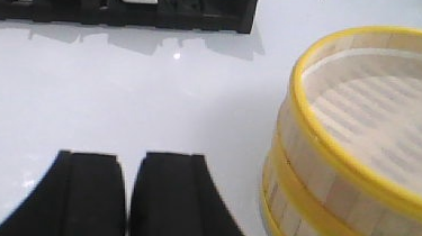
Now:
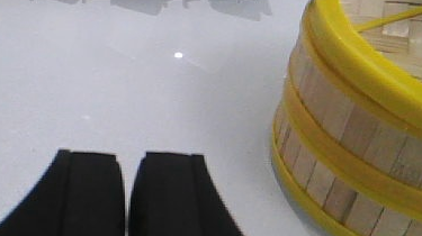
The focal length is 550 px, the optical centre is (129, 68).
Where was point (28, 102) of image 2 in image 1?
[27, 149]
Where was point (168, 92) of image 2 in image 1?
[162, 137]
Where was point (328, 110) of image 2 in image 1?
[312, 174]
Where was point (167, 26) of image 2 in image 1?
[162, 66]
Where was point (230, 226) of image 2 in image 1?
on the gripper
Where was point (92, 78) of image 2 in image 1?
[89, 122]
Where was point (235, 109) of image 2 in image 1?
[227, 155]
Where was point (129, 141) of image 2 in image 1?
hidden
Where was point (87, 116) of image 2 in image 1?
hidden
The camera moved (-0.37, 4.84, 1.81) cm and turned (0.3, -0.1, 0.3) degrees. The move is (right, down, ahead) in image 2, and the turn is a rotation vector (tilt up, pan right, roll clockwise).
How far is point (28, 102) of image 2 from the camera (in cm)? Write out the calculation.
Match in image 1: (27, 149)
Lens distortion: small
Corrected for the turn = (27, 149) rotated by (-0.3, 0.1, -0.3) degrees = (28, 152)
Shift in y = 152 - 102 = 50 px
Pixels from centre = 152 - 68 = 84 px
Depth = (focal length * move down - pixels from centre * move ahead) / shift = (550 * 4.84 - 84 * 1.81) / 50 = (2662 - 152.04) / 50 = 2509.96 / 50 = 50.2 cm
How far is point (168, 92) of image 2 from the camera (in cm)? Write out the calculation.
Match in image 1: (162, 137)
Lens distortion: small
Corrected for the turn = (162, 137) rotated by (-0.3, 0.1, -0.3) degrees = (163, 140)
Shift in y = 140 - 92 = 48 px
Pixels from centre = 140 - 68 = 72 px
Depth = (focal length * move down - pixels from centre * move ahead) / shift = (550 * 4.84 - 72 * 1.81) / 48 = (2662 - 130.32) / 48 = 2531.68 / 48 = 52.7 cm
